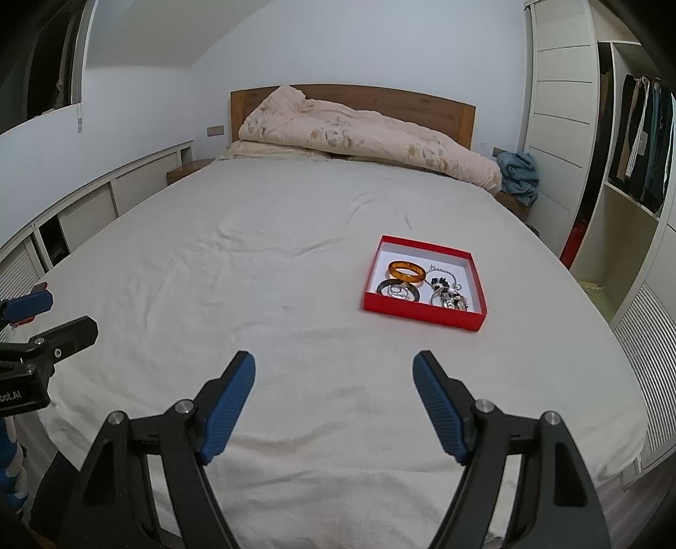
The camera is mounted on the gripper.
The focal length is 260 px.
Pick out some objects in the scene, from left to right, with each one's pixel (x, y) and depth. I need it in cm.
- wooden nightstand: [173, 176]; 163.0 cm
- amber bangle: [393, 268]; 47.9 cm
- red jewelry box: [461, 263]; 52.2 cm
- blue folded clothing: [520, 178]; 133.4 cm
- wooden nightstand: [521, 211]; 144.6 cm

